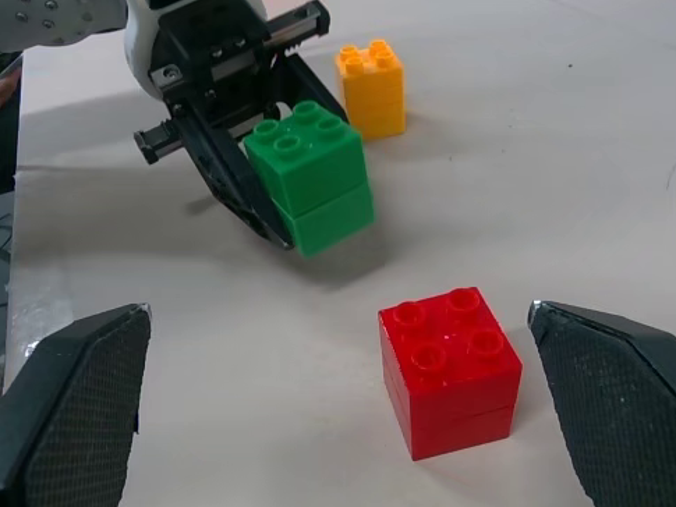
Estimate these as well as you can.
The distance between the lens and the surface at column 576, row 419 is 9.2 centimetres.
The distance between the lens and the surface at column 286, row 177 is 17.6 centimetres.
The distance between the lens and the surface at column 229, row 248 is 24.2 centimetres.
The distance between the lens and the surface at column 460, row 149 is 27.7 centimetres.
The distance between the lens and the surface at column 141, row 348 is 9.4 centimetres.
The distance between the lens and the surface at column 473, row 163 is 26.6 centimetres.
